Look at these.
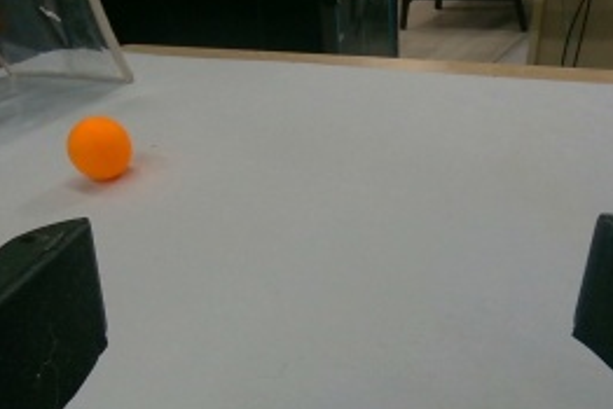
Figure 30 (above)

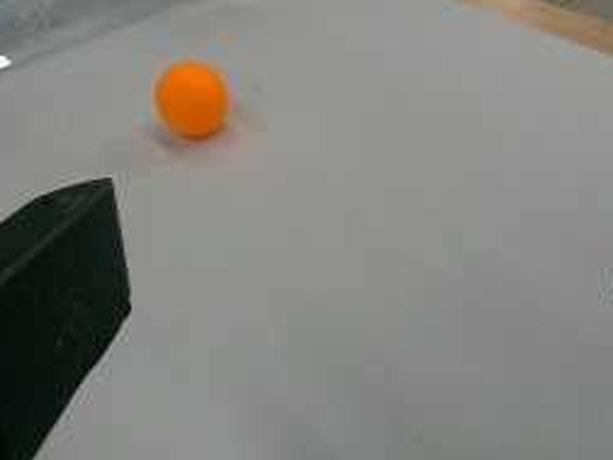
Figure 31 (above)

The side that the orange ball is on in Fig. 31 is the left.
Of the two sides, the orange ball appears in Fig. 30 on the left.
